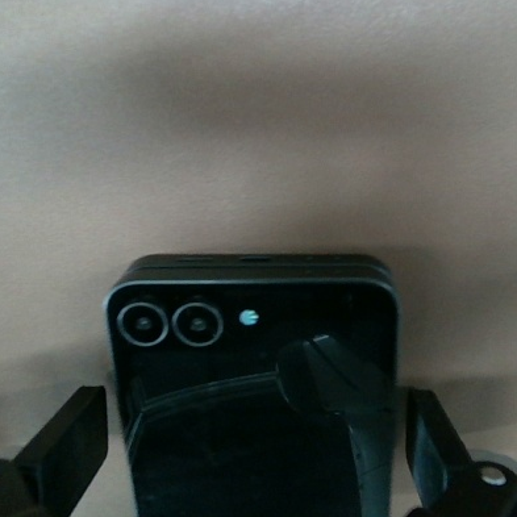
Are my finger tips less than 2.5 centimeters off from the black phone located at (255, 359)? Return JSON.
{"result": false}
